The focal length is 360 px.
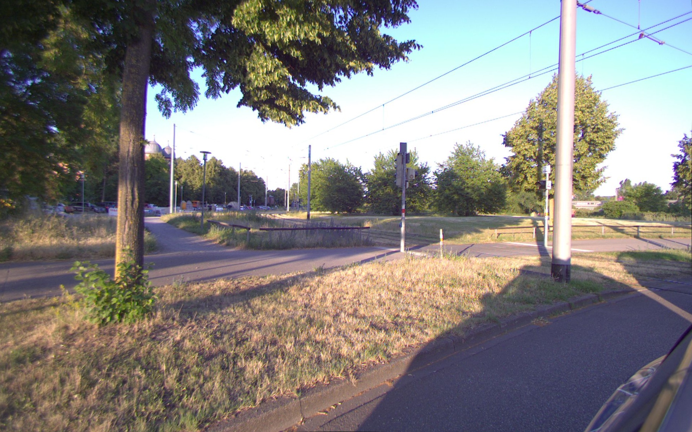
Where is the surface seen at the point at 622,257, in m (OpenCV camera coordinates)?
(9.66, 1.50, 12.26)

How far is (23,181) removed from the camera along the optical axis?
676 inches

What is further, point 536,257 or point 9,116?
point 9,116

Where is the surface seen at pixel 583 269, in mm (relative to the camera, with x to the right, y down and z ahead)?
(6415, 1456, 9466)

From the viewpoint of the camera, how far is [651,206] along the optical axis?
69624 mm

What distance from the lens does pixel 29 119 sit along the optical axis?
1655 cm

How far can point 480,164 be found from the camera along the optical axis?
46880mm

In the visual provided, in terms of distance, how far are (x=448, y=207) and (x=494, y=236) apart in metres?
30.4

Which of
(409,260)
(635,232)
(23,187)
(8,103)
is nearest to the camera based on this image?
(409,260)

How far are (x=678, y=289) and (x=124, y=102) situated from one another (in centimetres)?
984

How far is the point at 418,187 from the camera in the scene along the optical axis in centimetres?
5122

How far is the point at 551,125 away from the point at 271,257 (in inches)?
724

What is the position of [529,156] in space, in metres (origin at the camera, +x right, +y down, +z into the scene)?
(12.38, -3.51, 23.60)

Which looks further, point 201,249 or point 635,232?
point 635,232

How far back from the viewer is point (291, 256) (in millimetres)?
10623

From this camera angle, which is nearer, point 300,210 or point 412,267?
point 412,267

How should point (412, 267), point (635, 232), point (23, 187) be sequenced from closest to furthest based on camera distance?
1. point (412, 267)
2. point (23, 187)
3. point (635, 232)

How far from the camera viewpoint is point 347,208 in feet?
175

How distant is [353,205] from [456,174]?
16617mm

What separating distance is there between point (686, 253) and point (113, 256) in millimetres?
17891

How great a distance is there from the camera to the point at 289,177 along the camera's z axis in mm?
64808

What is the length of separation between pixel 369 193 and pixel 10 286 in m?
47.3

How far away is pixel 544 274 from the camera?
7.99 meters
